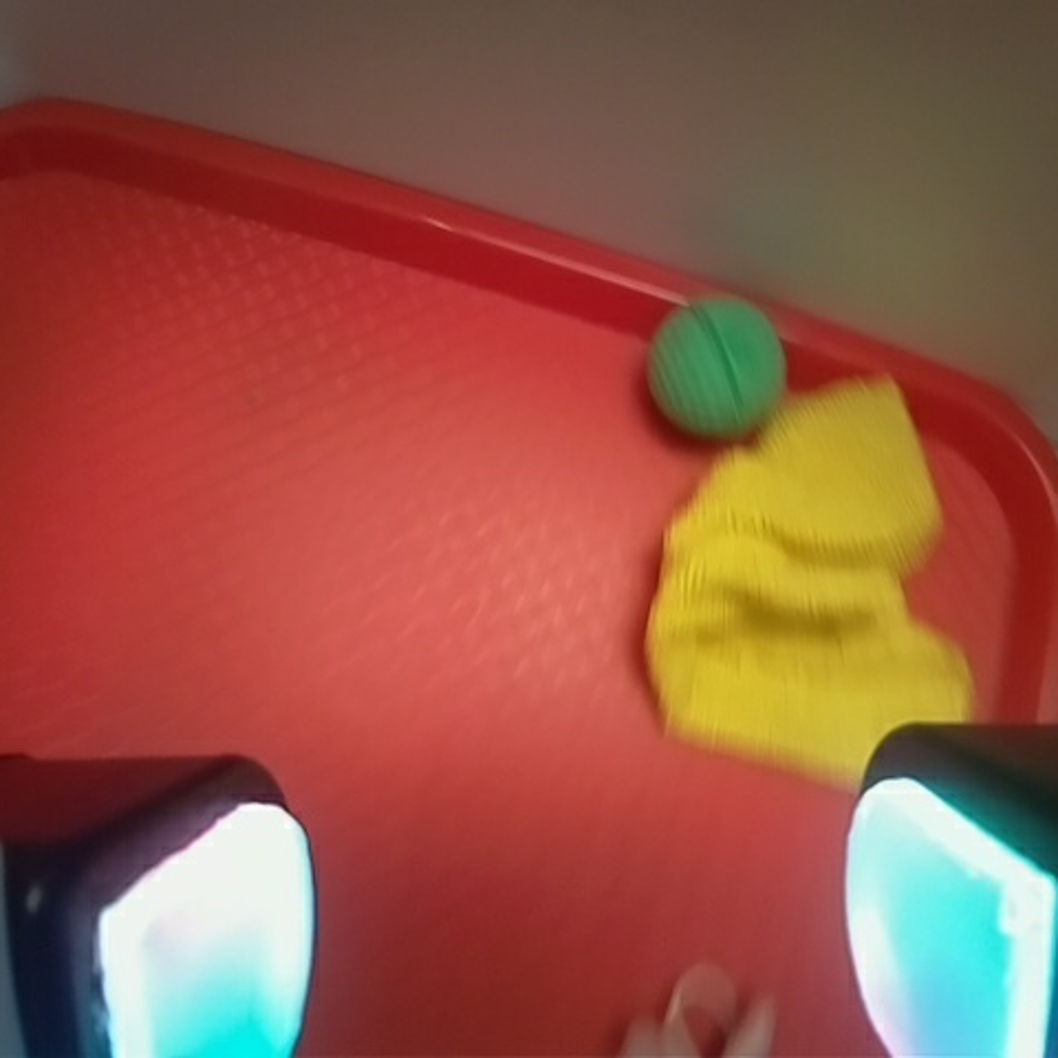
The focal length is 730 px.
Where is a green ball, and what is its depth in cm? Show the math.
Position in the image: (719, 358)
Endpoints: (649, 368), (783, 368)
Apparent size = 783 - 649 = 134 px
Physical size: about 3.8 cm
Depth = focal length * physical size / apparent size = 730 * 3.8 / 134 = 20.7 cm
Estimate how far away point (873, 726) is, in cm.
20.4
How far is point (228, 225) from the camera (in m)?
0.225
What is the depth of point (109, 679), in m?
0.196
